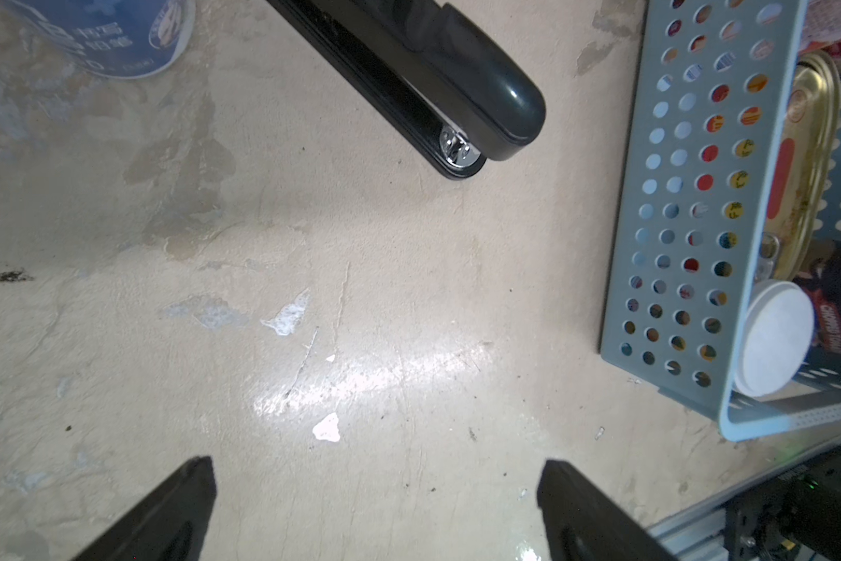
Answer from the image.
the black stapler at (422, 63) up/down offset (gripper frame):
up by 9.8 cm
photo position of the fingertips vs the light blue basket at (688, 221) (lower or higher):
lower
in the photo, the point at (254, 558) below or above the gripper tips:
below
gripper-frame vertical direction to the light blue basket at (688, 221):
up
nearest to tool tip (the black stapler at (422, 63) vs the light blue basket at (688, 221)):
the black stapler
